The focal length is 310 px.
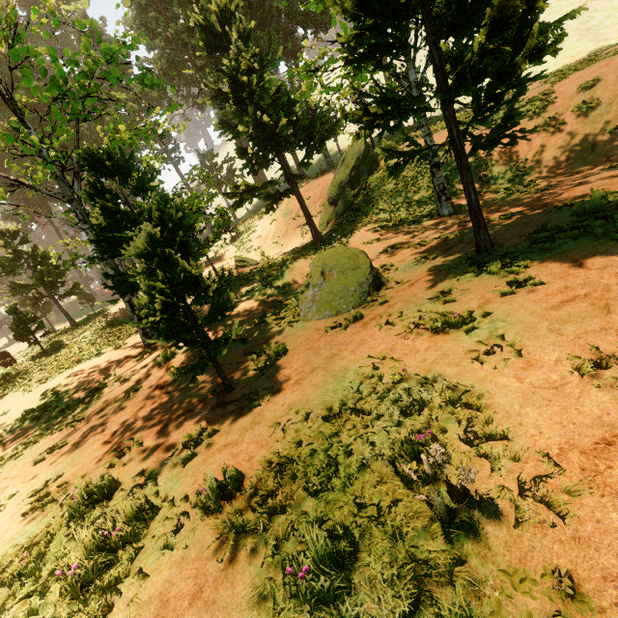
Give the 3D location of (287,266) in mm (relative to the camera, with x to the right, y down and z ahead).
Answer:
(-914, -1766, 12992)

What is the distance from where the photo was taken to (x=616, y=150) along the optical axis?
11500 millimetres

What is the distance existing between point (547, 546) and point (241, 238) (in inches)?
1189

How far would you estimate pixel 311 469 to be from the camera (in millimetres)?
3695

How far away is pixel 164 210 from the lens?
24.9ft

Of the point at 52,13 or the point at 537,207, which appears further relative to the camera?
the point at 52,13

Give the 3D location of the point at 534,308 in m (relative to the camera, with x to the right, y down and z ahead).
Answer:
(3.67, -0.01, 5.03)

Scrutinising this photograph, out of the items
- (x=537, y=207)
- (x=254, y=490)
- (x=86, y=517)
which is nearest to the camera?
(x=254, y=490)

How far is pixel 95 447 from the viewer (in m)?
7.02

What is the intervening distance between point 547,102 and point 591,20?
1251 inches

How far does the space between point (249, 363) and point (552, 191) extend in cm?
1166

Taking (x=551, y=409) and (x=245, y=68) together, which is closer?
(x=551, y=409)

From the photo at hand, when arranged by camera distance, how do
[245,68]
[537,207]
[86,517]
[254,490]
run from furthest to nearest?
[245,68] → [537,207] → [86,517] → [254,490]

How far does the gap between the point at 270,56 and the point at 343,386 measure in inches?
708

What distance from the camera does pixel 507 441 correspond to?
3170mm

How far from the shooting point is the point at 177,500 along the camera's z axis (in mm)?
4289

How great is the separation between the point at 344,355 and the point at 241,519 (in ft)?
11.1

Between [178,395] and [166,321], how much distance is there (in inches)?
109

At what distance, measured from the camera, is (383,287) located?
29.1ft

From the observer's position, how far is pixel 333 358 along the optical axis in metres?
6.23

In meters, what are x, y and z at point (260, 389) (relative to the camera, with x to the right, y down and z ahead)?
(-0.97, 1.60, 6.12)

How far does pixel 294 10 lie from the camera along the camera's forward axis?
30641mm

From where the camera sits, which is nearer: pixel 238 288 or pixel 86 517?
pixel 86 517
